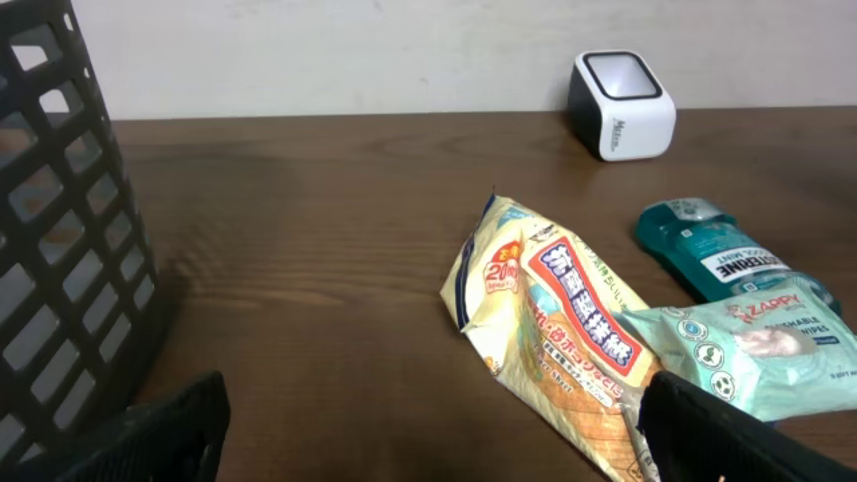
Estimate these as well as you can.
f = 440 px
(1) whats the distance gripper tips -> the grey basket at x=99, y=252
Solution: Roughly 18.6 centimeters
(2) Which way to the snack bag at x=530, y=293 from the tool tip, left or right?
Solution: Right
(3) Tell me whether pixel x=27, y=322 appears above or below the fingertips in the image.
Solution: Above
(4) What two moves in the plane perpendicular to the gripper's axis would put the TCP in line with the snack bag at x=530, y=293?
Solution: 5.6 centimeters right, then 5.9 centimeters down
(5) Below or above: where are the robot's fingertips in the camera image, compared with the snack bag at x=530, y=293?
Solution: Below
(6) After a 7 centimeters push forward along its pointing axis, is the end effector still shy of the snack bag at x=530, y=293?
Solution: Yes
